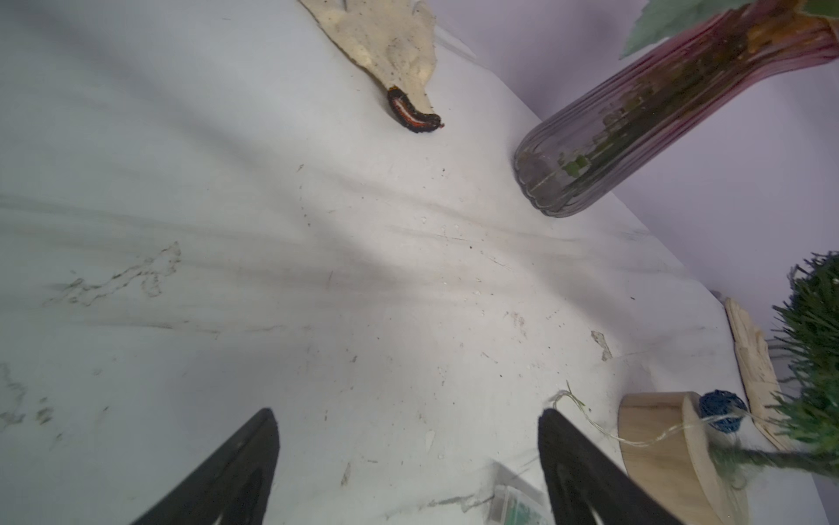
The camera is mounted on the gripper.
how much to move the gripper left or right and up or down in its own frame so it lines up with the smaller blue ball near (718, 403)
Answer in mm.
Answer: The gripper should go 251 mm right and 121 mm down.
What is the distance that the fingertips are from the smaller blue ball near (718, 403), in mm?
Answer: About 297 mm straight-line.
